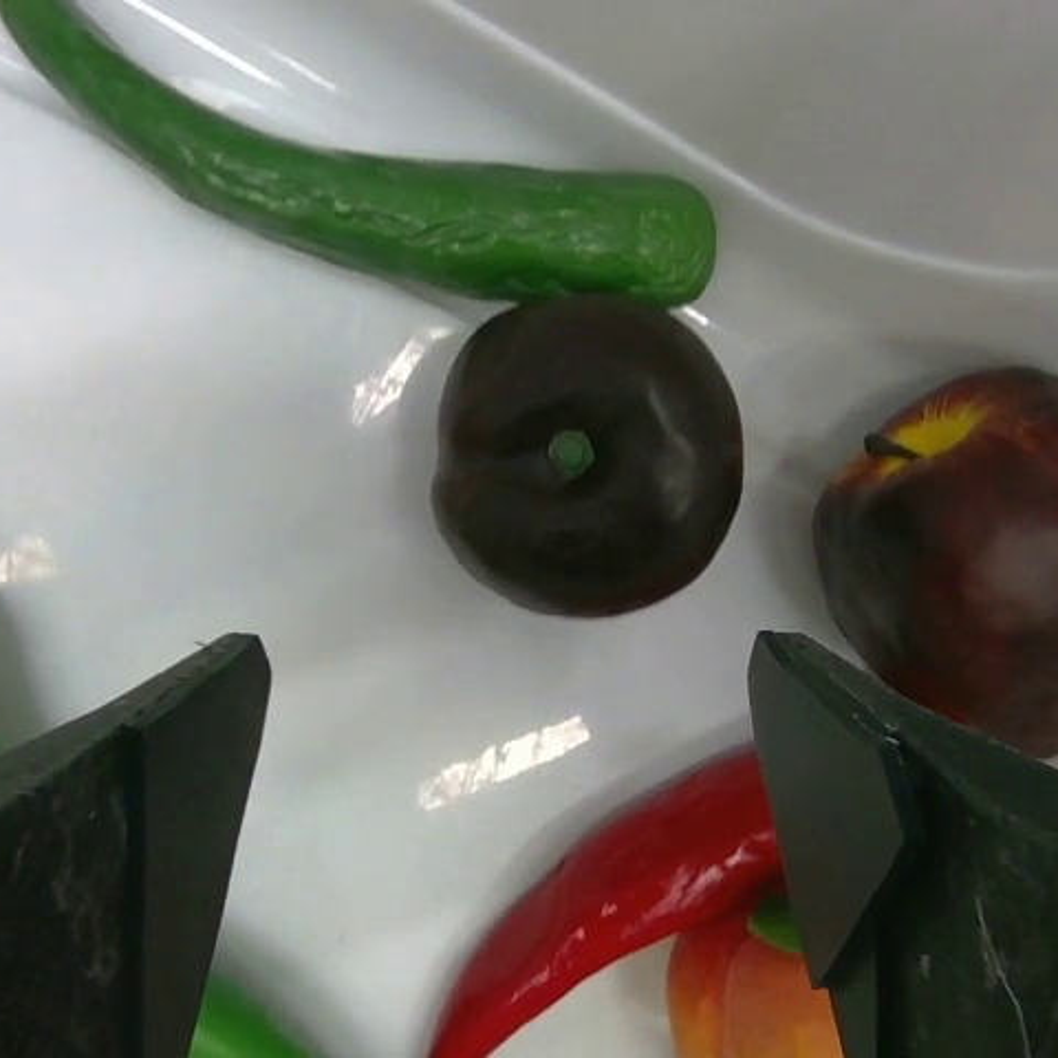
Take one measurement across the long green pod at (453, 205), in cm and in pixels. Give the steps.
Real size ≈ 13.0 cm
Opposite edges: (53, 88), (709, 280)
Apparent size = sqrt((709 - 53)^2 + (280 - 88)^2) = 684 px
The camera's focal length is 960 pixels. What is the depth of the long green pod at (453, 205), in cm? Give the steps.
Depth = focal length * real size / apparent size = 960 * 13.0 / 684 = 18.2 cm
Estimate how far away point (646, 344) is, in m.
0.167
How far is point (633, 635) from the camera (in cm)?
23.0
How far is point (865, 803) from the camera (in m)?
0.100
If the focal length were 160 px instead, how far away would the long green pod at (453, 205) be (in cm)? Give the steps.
Depth = focal length * real size / apparent size = 160 * 13.0 / 684 = 3.0 cm
